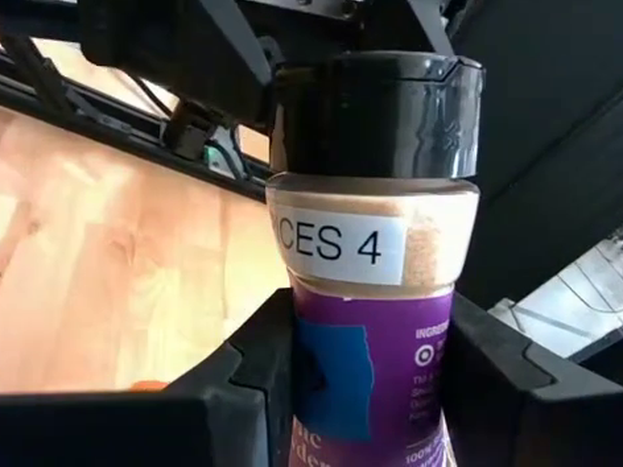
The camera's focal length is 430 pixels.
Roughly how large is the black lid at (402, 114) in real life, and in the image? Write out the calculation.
Real span ≈ 3.9 cm
Edge pixels: (276, 111), (478, 117)
Apparent span = √((478 - 276)² + (117 - 111)²) = 202 px
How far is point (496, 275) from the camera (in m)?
1.821
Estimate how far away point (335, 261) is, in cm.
7.8
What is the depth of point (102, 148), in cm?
49.2
